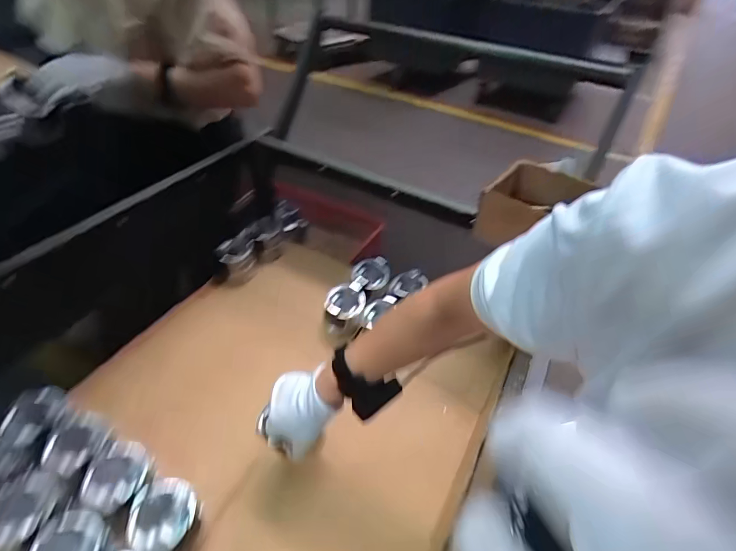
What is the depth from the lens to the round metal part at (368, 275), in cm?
85.5
